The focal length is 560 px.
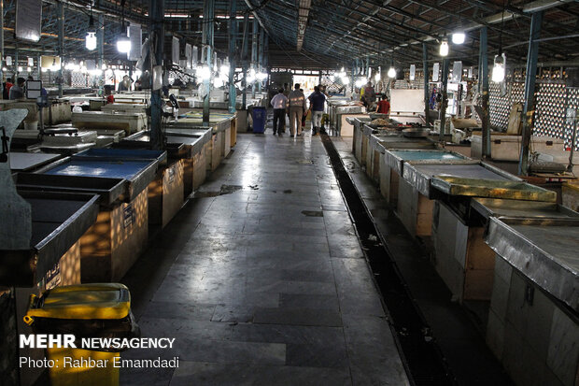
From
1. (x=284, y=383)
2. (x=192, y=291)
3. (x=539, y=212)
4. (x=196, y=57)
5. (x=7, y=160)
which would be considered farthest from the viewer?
(x=196, y=57)

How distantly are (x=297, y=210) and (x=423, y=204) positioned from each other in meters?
2.36

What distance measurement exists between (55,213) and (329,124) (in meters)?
22.7

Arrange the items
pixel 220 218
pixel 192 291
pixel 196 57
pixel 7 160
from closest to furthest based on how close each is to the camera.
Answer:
pixel 7 160, pixel 192 291, pixel 220 218, pixel 196 57

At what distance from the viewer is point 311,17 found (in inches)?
755

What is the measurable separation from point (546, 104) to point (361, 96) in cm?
1479

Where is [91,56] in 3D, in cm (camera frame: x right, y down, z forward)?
(-1437, -992, 4044)

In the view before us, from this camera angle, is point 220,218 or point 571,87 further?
point 571,87

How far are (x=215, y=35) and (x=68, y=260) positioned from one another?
33593mm

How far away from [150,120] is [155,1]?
71.1 inches

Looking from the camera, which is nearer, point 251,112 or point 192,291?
point 192,291

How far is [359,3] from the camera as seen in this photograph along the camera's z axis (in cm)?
1518

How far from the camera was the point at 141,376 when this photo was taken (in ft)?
13.6

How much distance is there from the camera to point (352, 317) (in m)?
5.37

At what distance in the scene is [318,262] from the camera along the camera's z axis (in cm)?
697

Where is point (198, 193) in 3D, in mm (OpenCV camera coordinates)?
(-1766, 0, 10773)

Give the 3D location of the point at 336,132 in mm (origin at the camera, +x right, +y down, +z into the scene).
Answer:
(1889, -2431, 22250)

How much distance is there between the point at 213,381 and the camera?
13.5ft

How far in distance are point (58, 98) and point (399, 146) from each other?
15120 millimetres

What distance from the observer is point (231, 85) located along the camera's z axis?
60.2ft

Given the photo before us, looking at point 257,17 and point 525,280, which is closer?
point 525,280

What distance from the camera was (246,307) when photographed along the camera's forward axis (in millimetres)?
5473

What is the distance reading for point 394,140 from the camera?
34.1ft
